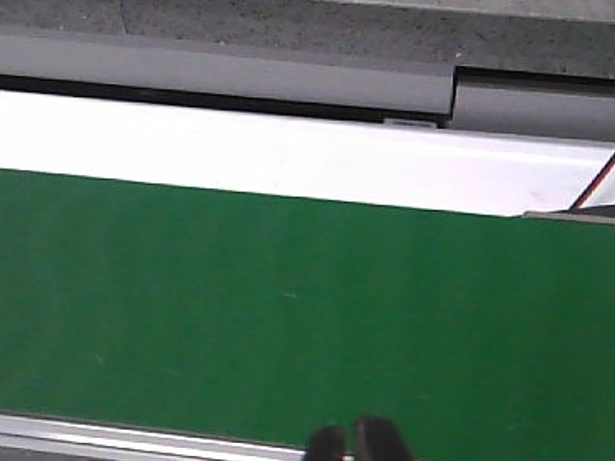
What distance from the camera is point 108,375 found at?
0.320 meters

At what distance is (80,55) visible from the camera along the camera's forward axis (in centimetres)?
59.3

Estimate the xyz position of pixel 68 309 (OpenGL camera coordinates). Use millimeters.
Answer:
(-101, -34, -348)

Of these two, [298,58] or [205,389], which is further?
[298,58]

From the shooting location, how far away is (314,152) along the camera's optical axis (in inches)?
21.78

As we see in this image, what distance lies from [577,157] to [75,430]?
37.9 cm

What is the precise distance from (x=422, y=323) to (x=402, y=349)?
0.057 ft

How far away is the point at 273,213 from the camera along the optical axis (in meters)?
0.396

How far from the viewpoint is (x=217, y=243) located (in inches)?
14.95

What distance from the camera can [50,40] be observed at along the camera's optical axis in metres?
0.588

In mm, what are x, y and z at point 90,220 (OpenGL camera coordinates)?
(-103, 4, -394)

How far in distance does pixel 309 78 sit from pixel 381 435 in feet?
1.598

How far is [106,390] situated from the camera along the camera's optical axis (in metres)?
0.314

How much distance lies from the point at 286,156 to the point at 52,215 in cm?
19.2

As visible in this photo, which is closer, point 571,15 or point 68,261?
point 68,261

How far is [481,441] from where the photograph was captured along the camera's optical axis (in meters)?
0.292

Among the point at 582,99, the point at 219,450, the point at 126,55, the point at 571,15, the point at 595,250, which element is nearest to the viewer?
the point at 219,450

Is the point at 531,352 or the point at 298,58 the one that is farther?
the point at 298,58

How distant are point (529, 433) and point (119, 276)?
187mm

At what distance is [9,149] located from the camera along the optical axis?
56.3 cm

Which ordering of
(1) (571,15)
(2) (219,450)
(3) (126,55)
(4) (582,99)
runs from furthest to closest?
(3) (126,55) > (4) (582,99) > (1) (571,15) > (2) (219,450)

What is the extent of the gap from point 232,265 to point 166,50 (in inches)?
10.27

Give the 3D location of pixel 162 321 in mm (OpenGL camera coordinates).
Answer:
(-60, -38, -342)
